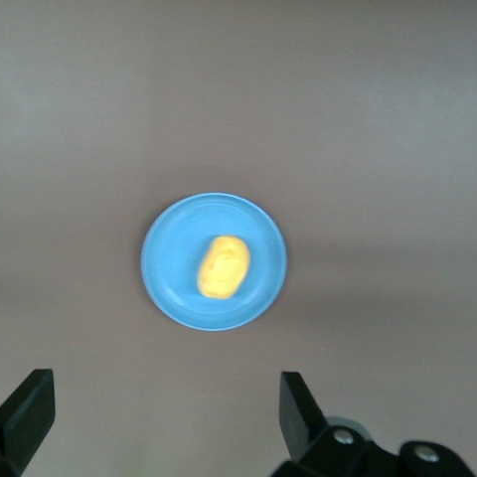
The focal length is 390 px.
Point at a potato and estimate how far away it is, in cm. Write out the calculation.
Location: (224, 267)
Edge pixels: (210, 297), (239, 238)
Apparent span = √((239 − 210)² + (297 − 238)²) = 66 px
Real span ≈ 8.9 cm
Depth = focal length × real span / apparent span = 390 × 8.9 / 66 = 52.6 cm
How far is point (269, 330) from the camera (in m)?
0.579
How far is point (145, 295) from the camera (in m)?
0.567
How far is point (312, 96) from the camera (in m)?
0.512
